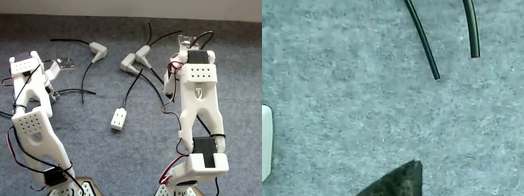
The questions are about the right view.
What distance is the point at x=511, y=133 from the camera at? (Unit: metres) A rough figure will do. approximately 0.21 m
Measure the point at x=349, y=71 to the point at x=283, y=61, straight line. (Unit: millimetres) approximately 38 mm
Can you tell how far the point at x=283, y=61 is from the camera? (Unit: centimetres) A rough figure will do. approximately 22 cm
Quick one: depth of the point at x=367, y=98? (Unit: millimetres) approximately 218 mm
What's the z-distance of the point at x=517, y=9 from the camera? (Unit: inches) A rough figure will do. approximately 7 in
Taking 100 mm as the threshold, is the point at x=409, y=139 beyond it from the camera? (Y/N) Y
